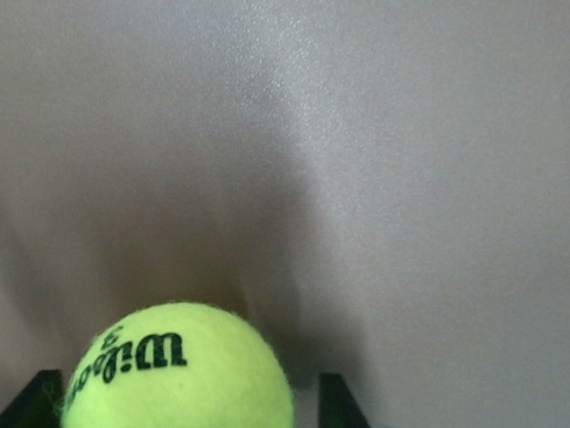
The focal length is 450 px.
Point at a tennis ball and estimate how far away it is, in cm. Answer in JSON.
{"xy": [177, 412], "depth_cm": 11.0}
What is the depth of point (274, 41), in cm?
14.6
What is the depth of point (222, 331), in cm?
12.6
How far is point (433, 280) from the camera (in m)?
0.160
